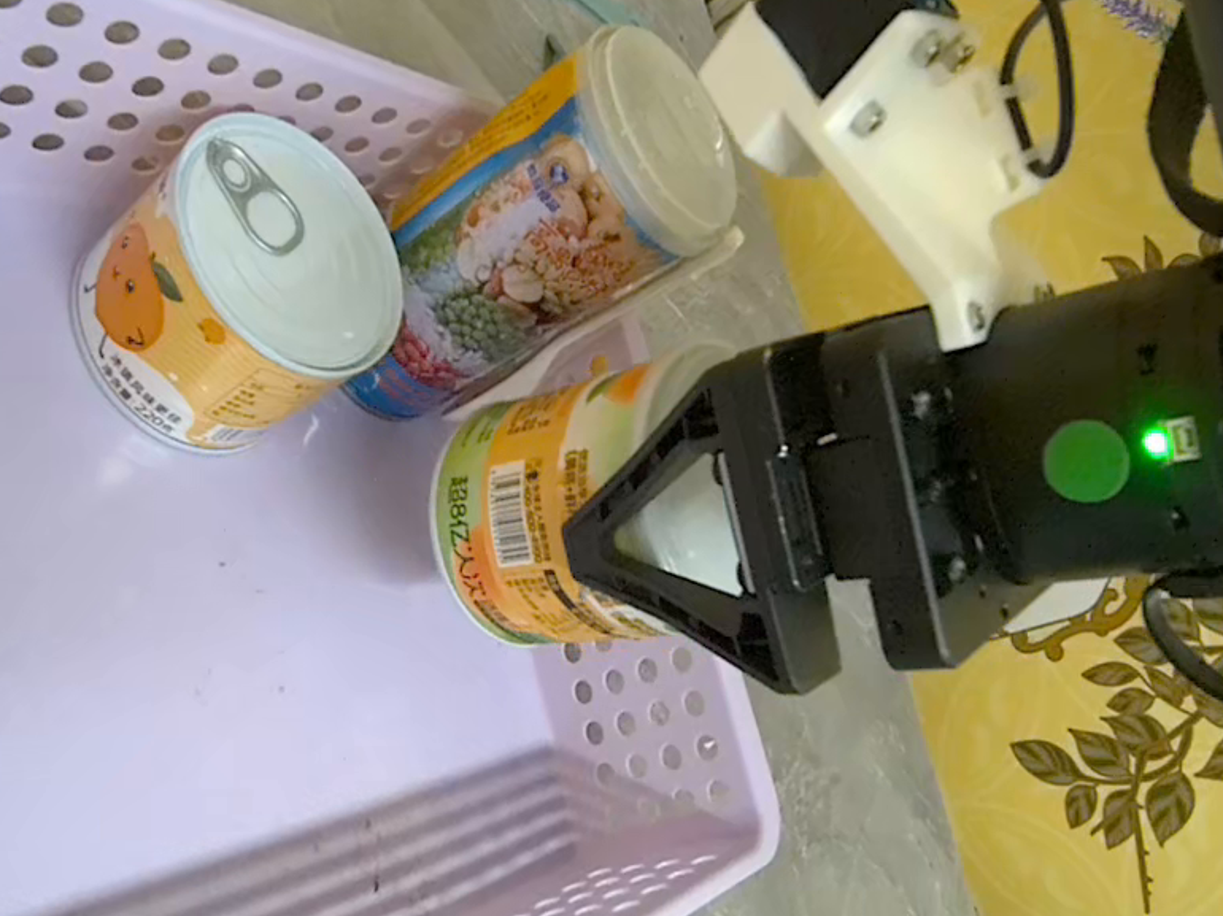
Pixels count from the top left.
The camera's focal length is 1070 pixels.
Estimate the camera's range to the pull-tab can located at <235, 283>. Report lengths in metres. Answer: The pull-tab can located at <235, 283> sits about 0.286 metres away.
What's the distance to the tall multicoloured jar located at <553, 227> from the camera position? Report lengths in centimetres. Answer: Close to 31.8 centimetres.
